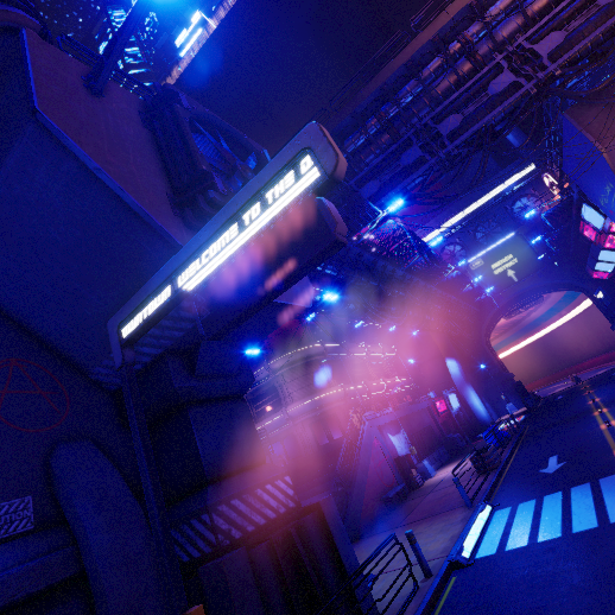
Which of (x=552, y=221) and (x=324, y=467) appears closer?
(x=324, y=467)

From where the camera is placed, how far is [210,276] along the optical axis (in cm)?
573

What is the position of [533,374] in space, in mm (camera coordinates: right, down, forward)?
(43054, 12550, 76013)

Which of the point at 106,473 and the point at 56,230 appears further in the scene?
the point at 106,473

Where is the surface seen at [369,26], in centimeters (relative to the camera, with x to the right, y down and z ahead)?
(1040, -4758, 6226)

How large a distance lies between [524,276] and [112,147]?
50.5 meters

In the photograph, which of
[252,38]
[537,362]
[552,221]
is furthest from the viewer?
[537,362]

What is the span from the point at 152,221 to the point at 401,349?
164ft

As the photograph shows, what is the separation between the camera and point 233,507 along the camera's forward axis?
8.54 m

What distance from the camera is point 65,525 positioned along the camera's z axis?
786cm

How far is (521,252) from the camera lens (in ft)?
158

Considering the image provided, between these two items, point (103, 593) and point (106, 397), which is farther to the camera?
point (106, 397)

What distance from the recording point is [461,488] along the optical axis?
15145mm

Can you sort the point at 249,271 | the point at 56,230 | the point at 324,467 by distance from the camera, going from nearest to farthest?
the point at 249,271, the point at 56,230, the point at 324,467

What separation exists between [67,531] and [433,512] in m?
14.2

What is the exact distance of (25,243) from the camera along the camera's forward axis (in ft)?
26.0

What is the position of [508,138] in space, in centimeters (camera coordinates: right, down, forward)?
(2872, -2445, 5484)

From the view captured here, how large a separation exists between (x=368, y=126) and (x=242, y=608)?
21.0 meters

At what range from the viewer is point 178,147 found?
8125mm

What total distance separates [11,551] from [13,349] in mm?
4249

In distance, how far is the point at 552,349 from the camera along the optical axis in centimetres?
6981

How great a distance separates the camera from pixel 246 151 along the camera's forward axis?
1149 centimetres

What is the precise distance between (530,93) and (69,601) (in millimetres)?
23438
